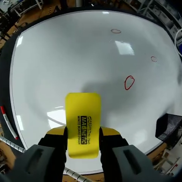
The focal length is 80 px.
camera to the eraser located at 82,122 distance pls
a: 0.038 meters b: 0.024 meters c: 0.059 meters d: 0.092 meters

d: 0.092 meters

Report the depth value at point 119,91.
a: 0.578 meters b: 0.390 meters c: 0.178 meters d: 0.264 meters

c: 0.178 meters

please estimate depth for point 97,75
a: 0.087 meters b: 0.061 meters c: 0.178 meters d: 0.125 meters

c: 0.178 meters

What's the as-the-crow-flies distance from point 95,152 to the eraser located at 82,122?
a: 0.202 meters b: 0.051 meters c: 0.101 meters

b: 0.051 meters

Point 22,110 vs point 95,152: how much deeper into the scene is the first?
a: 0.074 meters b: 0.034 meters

a: 0.074 meters

